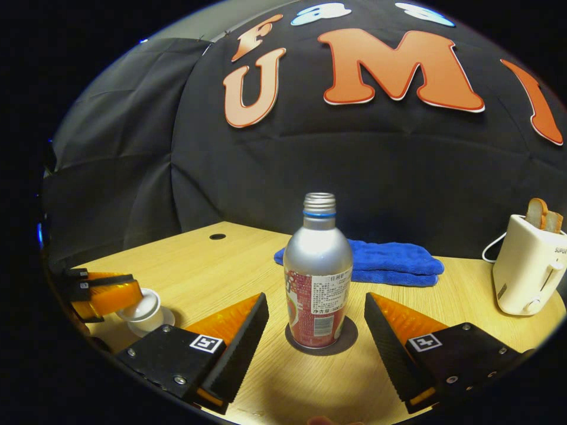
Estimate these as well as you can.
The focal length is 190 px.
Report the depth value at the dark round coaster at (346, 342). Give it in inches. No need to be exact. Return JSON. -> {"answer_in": 6}
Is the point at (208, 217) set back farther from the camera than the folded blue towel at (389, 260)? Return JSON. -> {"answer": true}
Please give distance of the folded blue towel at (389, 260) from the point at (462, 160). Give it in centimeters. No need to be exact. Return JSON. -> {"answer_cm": 26}
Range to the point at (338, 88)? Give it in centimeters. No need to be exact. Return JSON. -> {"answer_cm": 31}
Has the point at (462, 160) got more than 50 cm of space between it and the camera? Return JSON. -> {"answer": false}
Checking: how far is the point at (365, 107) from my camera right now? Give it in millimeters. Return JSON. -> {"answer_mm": 294}
